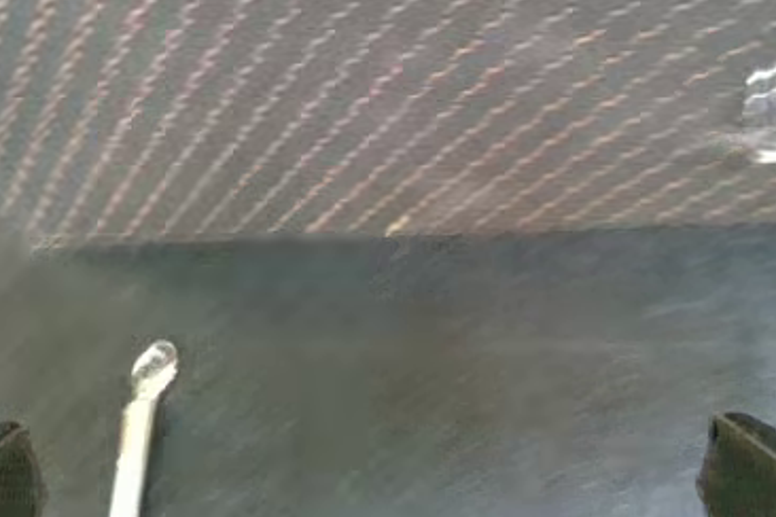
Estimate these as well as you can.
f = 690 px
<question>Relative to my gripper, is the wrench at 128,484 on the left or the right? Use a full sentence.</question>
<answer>Horizontally, the wrench at 128,484 is offset from the gripper to the left.</answer>
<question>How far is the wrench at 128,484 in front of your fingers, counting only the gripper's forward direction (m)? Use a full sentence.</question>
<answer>The along-axis distance from the fingertips to the wrench at 128,484 works out to 0.200 meters.</answer>
